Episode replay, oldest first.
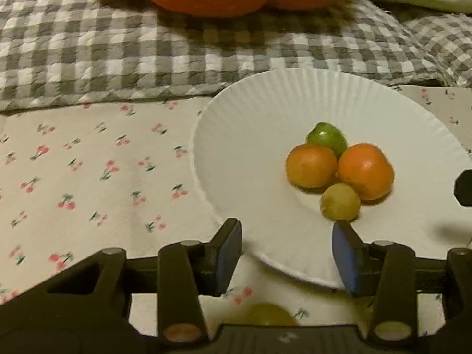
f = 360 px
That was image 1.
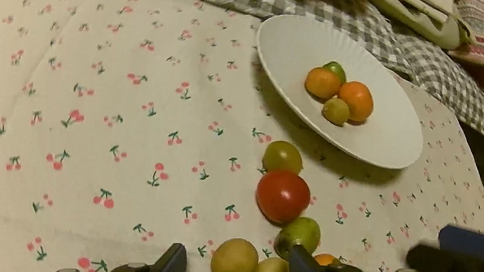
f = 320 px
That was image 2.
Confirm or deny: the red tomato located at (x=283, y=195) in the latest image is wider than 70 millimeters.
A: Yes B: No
B
